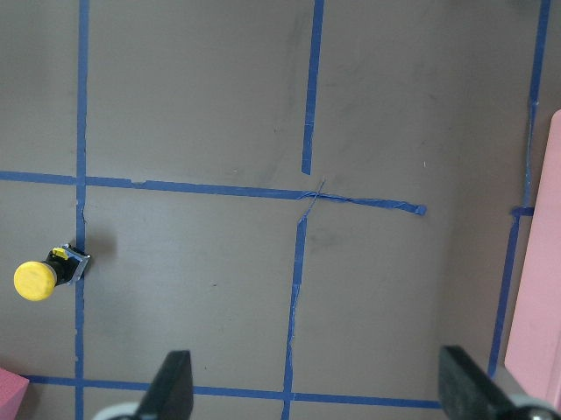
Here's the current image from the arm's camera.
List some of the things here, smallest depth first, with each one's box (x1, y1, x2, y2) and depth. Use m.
yellow and black bottle: [14, 244, 90, 301]; 0.379 m
pink block: [505, 111, 561, 410]; 0.416 m
pink block: [0, 368, 29, 420]; 0.451 m

